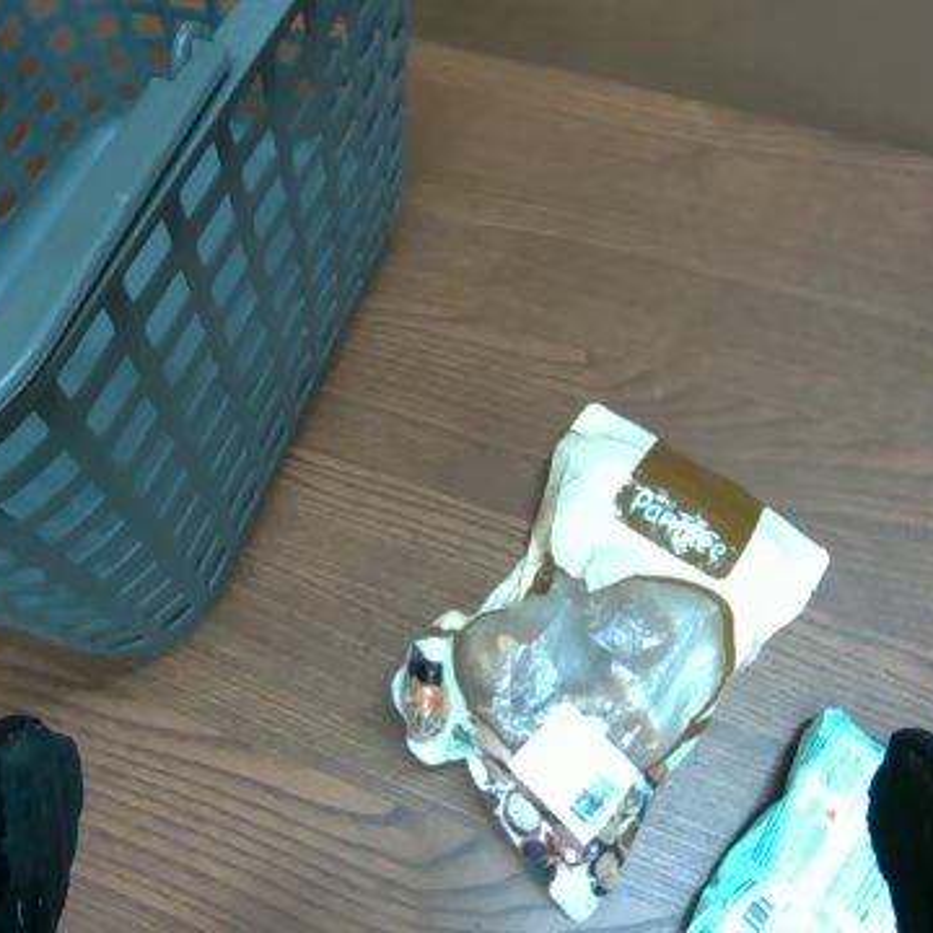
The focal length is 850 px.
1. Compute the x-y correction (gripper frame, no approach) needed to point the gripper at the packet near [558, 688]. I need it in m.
0.042 metres right and 0.188 metres down.
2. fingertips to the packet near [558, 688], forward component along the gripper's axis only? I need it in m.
0.233 metres.
